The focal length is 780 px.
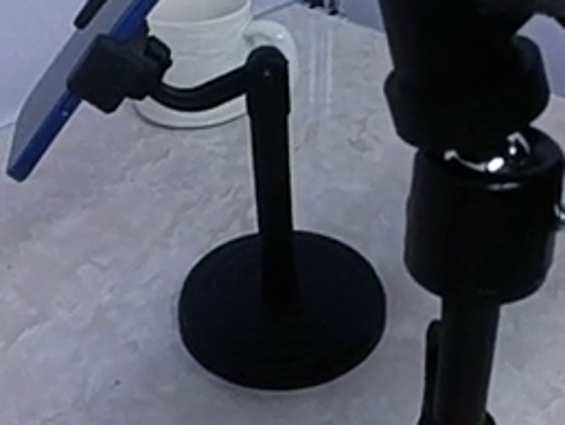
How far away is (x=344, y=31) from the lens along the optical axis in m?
0.735

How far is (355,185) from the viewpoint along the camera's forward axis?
0.520 meters

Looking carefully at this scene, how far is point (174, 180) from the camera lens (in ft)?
1.751

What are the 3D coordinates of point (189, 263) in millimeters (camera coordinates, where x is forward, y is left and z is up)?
(461, 56, -30)

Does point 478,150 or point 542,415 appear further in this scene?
point 542,415

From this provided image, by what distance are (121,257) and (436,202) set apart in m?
0.361

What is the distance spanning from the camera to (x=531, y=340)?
0.395m

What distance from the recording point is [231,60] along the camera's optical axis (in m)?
0.567

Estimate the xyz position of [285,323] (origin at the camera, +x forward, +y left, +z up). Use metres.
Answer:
(0.401, -0.001, -0.057)

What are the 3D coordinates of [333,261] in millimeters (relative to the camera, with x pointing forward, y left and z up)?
(437, -29, -28)

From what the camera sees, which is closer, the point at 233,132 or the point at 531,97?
the point at 531,97

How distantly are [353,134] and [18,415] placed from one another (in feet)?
1.055

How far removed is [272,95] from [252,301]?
0.404 feet

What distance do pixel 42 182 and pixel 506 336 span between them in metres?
0.335

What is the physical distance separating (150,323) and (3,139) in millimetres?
254

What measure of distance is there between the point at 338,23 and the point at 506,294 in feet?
2.133

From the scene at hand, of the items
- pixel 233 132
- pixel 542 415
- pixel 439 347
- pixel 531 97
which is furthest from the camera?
pixel 233 132

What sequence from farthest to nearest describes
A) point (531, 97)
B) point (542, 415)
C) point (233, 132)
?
1. point (233, 132)
2. point (542, 415)
3. point (531, 97)

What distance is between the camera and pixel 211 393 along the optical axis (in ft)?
1.239

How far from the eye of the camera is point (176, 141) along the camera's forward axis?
57.5 cm

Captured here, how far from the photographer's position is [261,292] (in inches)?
16.41

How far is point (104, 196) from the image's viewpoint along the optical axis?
1.710ft
